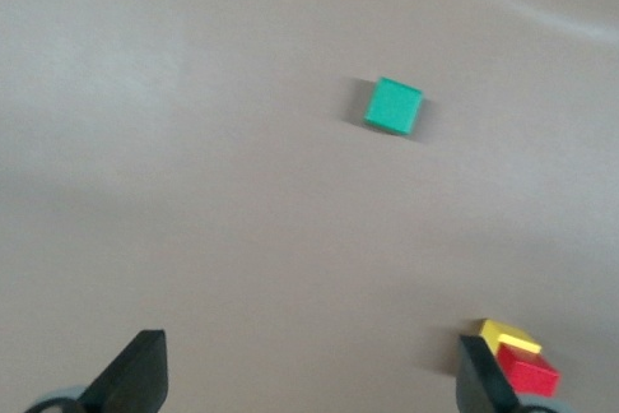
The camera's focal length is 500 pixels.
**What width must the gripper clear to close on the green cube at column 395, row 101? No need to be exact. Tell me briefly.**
roughly 51 millimeters

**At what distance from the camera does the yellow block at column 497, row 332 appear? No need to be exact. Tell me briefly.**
The camera is 564 millimeters from the yellow block at column 497, row 332.

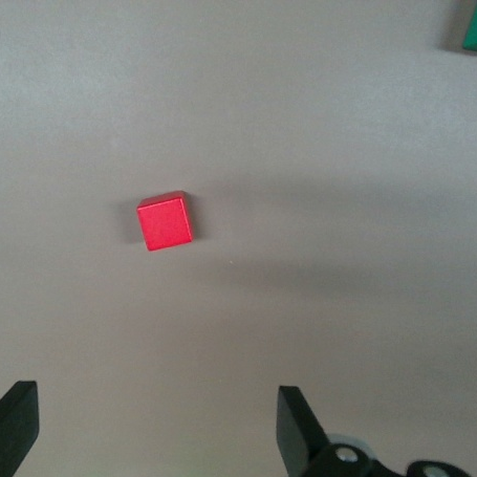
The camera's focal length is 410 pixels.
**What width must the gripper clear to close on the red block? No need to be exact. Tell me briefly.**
roughly 49 millimeters

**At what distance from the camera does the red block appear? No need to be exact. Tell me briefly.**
The camera is 423 millimeters from the red block.

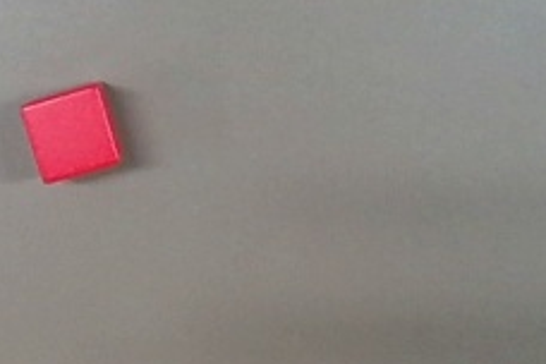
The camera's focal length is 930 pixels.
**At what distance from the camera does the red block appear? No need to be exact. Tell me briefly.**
The camera is 558 millimeters from the red block.

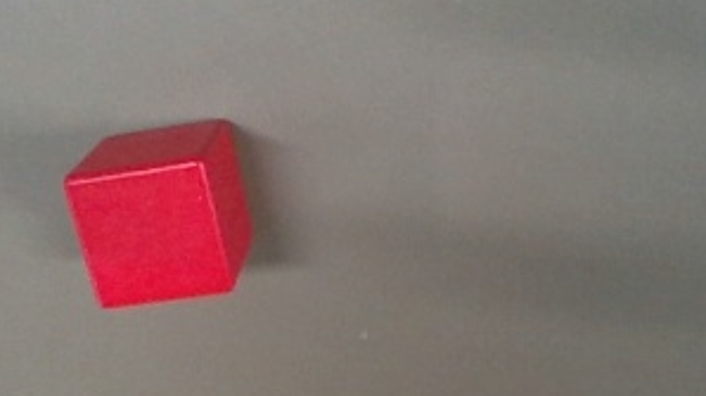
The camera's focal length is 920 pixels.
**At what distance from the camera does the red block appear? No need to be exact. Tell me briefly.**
The camera is 306 millimeters from the red block.

